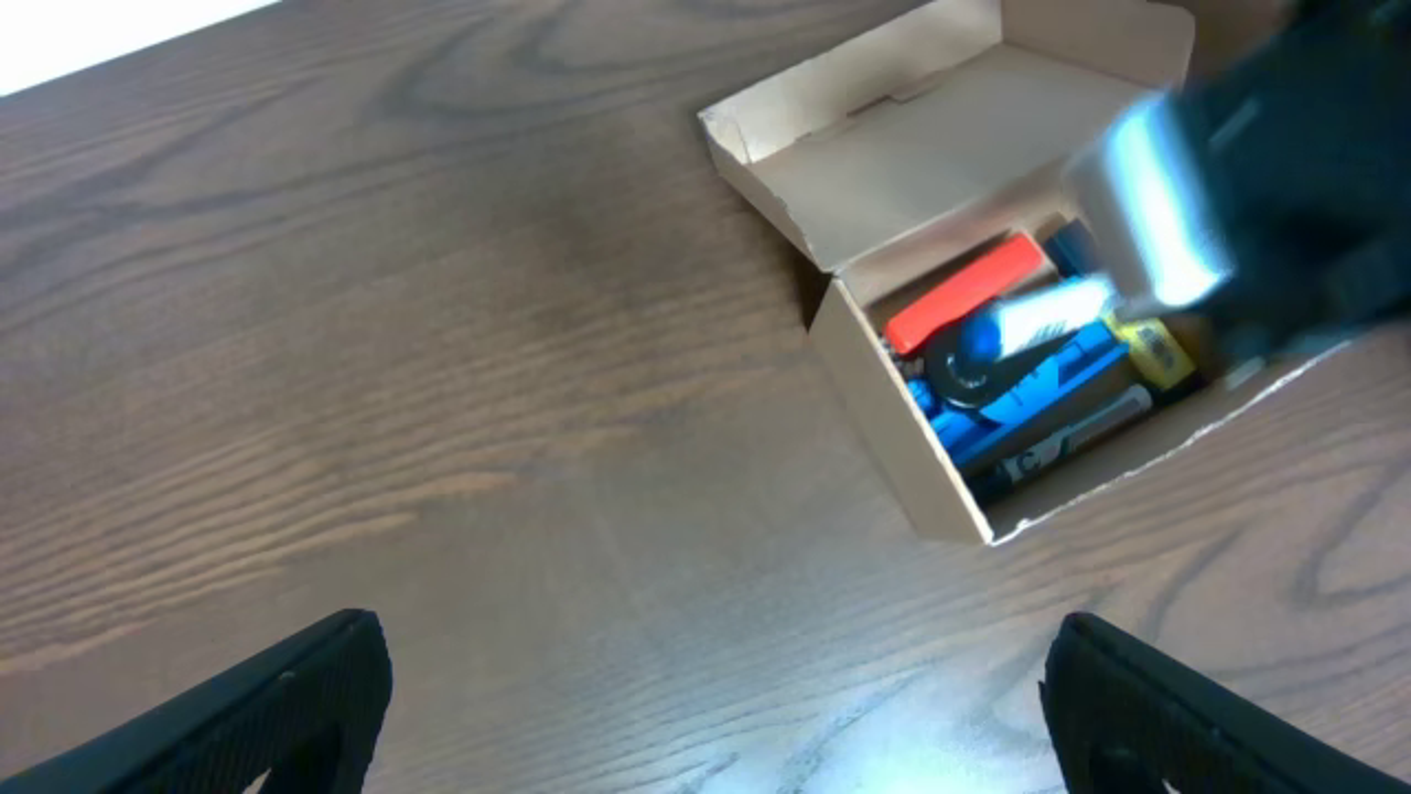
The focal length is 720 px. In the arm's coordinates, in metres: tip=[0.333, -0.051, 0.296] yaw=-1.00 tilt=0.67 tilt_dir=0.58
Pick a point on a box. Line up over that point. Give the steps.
Box: pixel (894, 146)
Where the gripper would land: (707, 577)
Error right in the image: about 0.096 m
Error up in the image: about 0.224 m
Image right, in the arm's axes = (cos(yaw), sin(yaw)) = (cos(-1.00), sin(-1.00)) = (0.540, -0.841)
Image up, in the arm's axes = (-sin(yaw), cos(yaw)) = (0.841, 0.540)
Move = error right * image right + error up * image up = 0.096 * (0.540, -0.841) + 0.224 * (0.841, 0.540) = (0.240, 0.040) m
Goal = tip + move = (0.333, -0.051) + (0.240, 0.040) = (0.573, -0.011) m
Distance to move = sqrt(0.240^2 + 0.040^2) = 0.243 m
Lined up already (within 0.02 m)? 0.243 >= 0.02, so no
